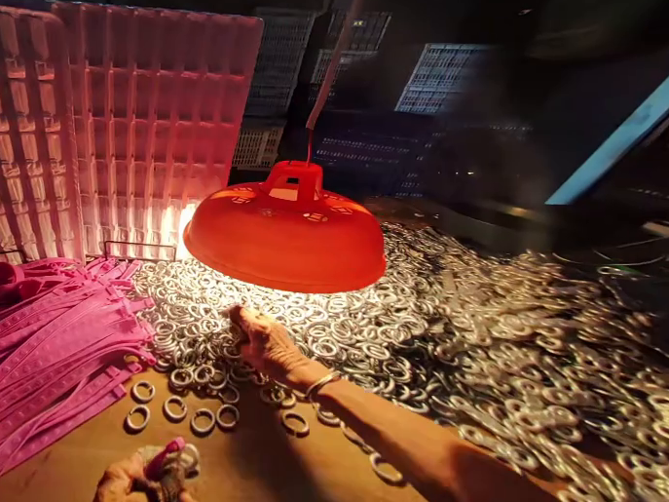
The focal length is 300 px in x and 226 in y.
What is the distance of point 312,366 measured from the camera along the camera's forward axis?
20.60 inches

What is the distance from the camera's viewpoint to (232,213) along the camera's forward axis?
0.37 m

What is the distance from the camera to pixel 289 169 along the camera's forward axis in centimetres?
41.9

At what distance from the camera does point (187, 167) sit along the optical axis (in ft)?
1.55

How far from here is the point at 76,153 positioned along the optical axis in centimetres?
34.8

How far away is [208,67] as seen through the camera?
38.5 cm

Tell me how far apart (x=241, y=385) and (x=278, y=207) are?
33.2 cm

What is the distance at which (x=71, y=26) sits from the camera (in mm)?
240

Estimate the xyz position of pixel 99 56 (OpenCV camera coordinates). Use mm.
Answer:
(-281, -353, 284)

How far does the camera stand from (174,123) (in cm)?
40.8

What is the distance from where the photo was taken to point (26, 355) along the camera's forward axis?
0.28 m

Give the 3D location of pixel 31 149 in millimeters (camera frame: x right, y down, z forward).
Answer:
(-407, -191, 289)

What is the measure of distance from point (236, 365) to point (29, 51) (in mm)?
642

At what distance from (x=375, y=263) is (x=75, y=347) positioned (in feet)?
1.40

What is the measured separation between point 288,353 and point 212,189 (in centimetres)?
37.4

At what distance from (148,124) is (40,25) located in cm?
21.2

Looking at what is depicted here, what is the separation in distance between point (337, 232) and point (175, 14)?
44.1 centimetres

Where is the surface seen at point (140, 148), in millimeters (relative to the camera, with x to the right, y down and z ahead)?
(-283, -220, 407)
